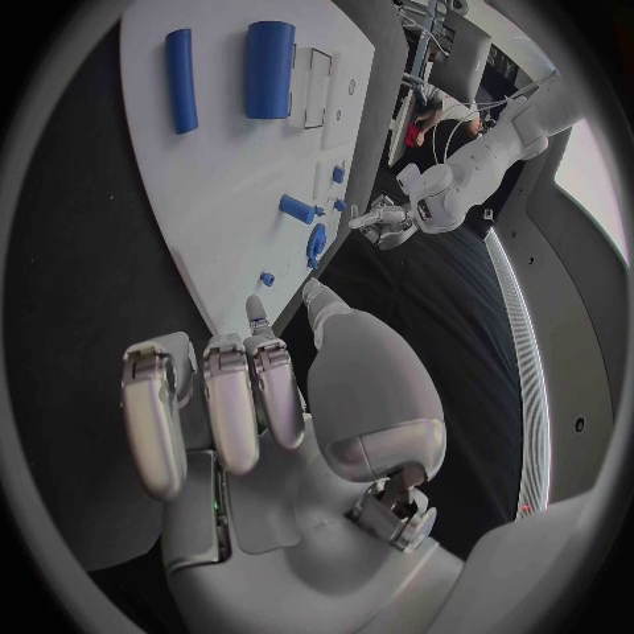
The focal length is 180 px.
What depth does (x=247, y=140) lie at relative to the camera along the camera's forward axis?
11.1 centimetres

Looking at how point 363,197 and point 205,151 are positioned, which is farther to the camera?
point 363,197

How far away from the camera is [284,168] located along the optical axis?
165 mm

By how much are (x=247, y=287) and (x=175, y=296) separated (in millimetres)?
80

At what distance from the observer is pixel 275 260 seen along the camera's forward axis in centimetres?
22.2

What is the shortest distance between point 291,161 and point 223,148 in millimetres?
92

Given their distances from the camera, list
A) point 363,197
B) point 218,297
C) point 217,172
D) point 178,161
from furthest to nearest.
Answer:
point 363,197 > point 218,297 > point 217,172 > point 178,161

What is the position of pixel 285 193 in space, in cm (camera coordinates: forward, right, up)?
(18.2, -2.9, 11.2)

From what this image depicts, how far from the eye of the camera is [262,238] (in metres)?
0.177

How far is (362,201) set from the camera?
616 millimetres

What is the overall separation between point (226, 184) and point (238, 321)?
0.124 meters

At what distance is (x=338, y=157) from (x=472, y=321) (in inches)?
47.22

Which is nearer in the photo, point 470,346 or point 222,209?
point 222,209

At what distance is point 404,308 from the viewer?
874 mm

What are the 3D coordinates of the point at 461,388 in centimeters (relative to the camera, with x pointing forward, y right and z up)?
(68.7, 76.4, -29.5)

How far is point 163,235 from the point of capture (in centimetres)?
9.1

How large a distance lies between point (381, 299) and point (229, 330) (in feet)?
2.721

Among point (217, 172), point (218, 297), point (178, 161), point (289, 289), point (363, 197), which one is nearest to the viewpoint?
point (178, 161)

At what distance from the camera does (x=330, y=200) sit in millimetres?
329

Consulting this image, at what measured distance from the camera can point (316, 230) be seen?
0.316 m

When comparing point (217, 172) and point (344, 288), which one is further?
point (344, 288)

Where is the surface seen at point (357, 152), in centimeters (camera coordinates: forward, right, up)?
(35.0, 10.9, 31.7)

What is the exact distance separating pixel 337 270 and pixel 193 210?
2.794ft
